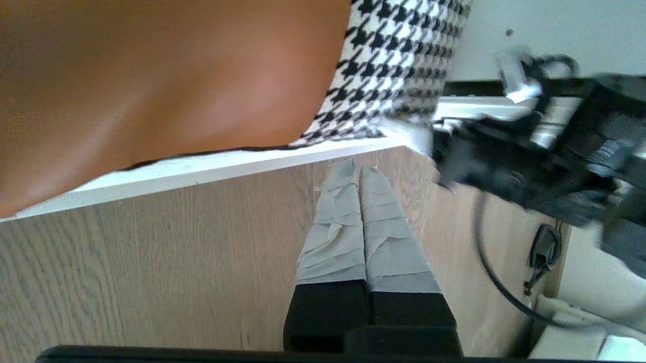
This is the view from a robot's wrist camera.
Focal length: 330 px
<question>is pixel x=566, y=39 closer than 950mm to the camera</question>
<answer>yes</answer>
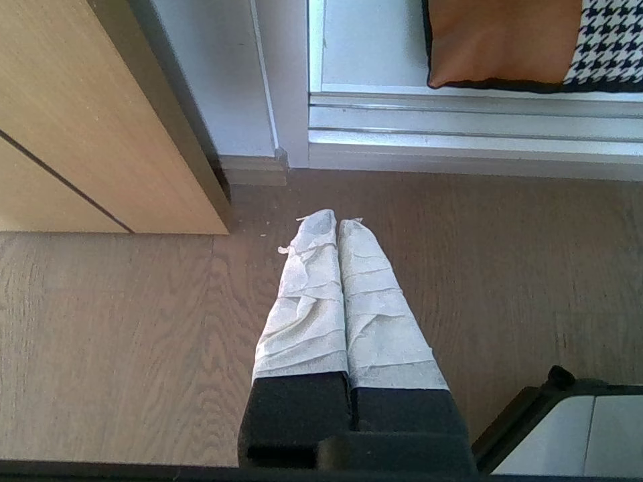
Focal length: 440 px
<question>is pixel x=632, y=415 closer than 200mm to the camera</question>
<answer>no</answer>
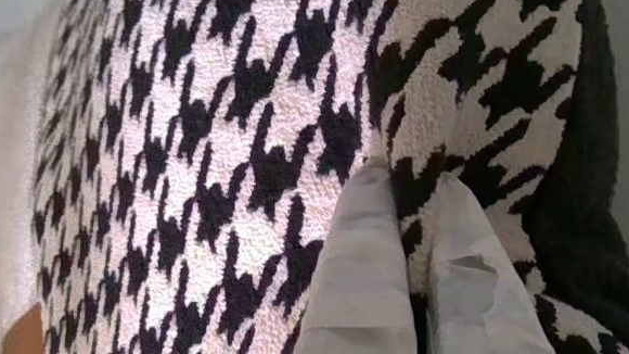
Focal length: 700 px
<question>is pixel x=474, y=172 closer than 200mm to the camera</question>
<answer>yes</answer>
